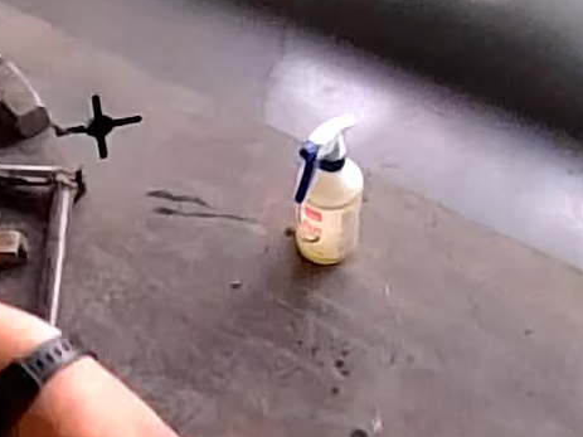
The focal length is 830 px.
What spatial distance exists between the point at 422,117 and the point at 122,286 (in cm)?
116.6

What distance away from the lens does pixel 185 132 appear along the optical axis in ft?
3.600

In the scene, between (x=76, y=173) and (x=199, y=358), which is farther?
(x=76, y=173)

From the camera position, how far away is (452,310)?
94.6 cm

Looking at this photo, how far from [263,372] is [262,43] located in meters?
1.564

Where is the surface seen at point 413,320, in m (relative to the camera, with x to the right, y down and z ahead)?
(0.138, 0.115, 0.940)

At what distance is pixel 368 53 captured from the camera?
2.187 meters

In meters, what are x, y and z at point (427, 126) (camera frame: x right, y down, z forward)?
(0.321, -0.217, 1.947)

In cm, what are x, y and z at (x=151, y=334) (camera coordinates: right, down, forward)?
(-15.2, 12.6, 92.3)

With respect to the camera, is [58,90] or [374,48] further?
[374,48]

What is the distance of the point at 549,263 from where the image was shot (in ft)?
3.210

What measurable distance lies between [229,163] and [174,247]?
13.3cm

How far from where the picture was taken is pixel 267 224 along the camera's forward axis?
3.327 feet

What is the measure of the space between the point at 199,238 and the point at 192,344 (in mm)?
146

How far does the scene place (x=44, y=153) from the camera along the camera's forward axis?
3.554 ft

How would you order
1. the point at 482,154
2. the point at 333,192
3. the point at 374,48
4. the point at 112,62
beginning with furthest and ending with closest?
the point at 374,48, the point at 482,154, the point at 112,62, the point at 333,192

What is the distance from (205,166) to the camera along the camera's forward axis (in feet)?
3.474

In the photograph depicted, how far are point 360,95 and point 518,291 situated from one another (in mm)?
1105

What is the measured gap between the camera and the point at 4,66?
1110mm

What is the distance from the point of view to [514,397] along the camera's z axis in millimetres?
882

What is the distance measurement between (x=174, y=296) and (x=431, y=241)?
0.308m

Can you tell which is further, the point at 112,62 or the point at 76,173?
the point at 112,62

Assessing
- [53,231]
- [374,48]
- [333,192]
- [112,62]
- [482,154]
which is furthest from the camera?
[374,48]
